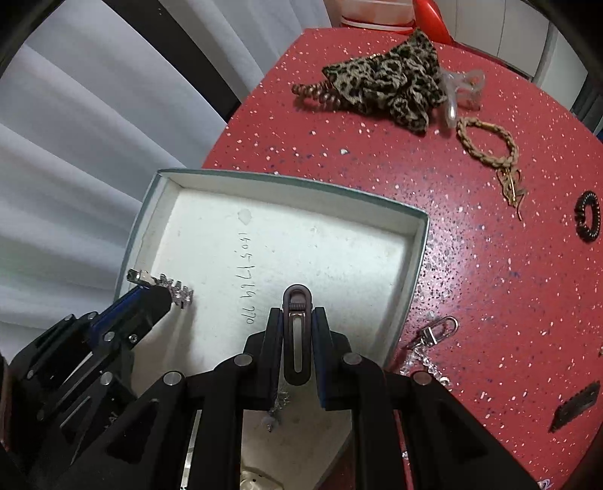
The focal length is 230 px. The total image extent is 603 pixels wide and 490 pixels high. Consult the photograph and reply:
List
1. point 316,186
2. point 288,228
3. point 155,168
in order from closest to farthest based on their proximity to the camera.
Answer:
point 316,186, point 288,228, point 155,168

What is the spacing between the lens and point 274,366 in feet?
0.259

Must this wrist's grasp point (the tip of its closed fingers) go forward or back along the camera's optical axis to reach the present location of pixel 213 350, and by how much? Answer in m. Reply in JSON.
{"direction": "forward", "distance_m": 0.022}

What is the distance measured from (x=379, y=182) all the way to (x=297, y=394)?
0.148m

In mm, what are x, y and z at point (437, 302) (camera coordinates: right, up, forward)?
(84, -27, 117)

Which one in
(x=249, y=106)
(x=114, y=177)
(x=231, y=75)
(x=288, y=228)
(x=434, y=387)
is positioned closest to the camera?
(x=434, y=387)

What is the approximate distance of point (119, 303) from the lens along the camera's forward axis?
104mm

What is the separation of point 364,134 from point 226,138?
0.130 m

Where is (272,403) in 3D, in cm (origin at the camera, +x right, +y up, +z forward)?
(-0.8, -5.0, 6.7)

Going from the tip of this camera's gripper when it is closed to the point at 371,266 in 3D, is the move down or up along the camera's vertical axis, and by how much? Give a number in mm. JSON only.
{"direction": "up", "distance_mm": 31}

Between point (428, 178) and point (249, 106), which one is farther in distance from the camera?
point (249, 106)

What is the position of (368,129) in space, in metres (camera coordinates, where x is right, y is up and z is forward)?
(0.057, 0.099, 0.154)

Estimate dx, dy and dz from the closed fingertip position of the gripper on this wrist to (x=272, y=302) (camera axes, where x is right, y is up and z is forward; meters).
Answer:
(-0.015, 0.008, 0.016)

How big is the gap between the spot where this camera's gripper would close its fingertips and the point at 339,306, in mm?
26

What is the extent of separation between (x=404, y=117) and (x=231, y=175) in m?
0.132

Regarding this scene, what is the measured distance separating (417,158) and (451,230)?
56 mm

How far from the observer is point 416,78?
0.115 meters

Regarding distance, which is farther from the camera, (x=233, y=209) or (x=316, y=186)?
(x=233, y=209)

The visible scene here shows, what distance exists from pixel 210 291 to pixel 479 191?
0.208m

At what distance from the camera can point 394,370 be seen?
0.116 metres

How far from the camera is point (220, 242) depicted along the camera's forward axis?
167mm

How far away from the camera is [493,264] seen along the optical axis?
108mm

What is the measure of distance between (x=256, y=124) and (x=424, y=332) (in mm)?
215

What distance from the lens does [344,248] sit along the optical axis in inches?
5.44

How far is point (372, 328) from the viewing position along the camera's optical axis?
124 millimetres

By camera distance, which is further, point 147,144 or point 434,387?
point 147,144

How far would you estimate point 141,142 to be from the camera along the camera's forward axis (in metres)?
0.247
